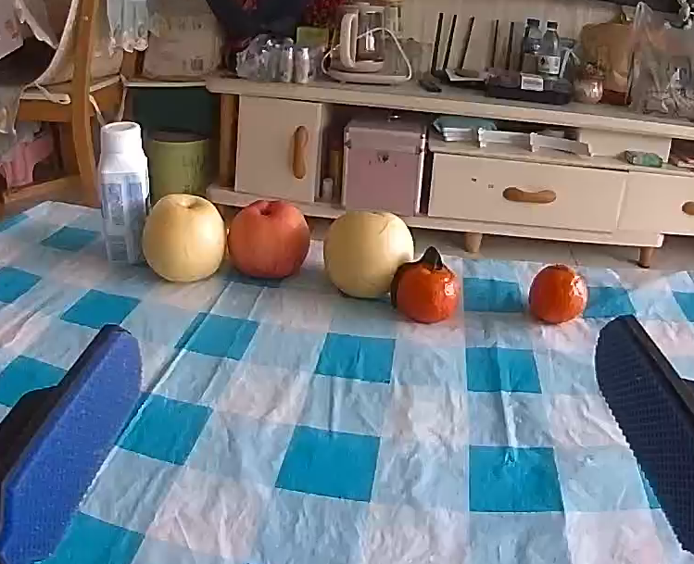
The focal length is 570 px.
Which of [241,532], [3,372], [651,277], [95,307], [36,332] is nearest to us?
[241,532]

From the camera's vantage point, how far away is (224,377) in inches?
15.79

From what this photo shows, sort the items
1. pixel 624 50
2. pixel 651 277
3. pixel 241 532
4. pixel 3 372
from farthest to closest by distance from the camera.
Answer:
pixel 624 50, pixel 651 277, pixel 3 372, pixel 241 532

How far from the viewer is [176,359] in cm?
41.3

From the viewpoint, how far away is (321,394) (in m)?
0.39

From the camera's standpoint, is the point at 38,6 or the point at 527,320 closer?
the point at 527,320

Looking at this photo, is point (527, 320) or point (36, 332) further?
point (527, 320)

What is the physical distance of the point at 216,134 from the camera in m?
1.64

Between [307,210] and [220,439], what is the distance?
127.9 centimetres

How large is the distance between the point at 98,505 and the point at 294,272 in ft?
1.01

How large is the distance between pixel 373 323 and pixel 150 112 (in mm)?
1443

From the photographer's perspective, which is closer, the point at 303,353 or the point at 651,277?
the point at 303,353

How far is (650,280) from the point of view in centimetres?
54.1

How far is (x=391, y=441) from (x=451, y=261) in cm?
26.4

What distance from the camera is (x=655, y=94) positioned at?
135.9 cm

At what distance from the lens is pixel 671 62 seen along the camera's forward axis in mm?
1308

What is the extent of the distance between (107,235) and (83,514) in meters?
0.31

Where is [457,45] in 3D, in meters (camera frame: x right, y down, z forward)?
(0.342, -0.721, 1.618)

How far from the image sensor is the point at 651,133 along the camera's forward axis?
136.9 cm

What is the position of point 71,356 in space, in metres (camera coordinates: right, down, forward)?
(-0.209, 0.065, 0.399)

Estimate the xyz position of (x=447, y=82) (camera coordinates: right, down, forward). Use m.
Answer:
(0.298, -0.578, 1.571)

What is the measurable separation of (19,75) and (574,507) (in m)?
1.68

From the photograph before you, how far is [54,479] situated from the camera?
78mm
